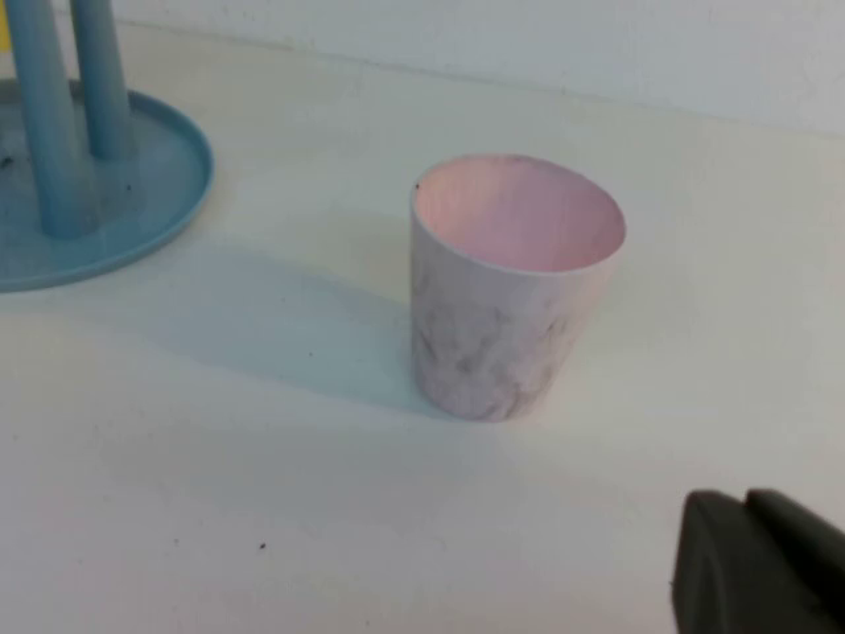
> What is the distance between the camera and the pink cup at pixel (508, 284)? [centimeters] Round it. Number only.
25
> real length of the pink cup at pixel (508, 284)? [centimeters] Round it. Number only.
10
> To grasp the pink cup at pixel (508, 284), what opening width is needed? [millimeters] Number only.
66
